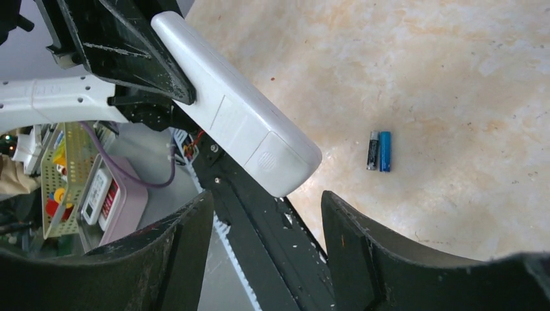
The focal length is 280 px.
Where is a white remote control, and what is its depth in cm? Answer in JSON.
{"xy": [233, 113], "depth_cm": 16.5}
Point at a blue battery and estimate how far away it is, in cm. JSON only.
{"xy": [384, 134], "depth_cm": 29.3}
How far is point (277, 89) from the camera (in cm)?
41.0
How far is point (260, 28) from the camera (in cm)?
45.2
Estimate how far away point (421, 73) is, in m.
0.287
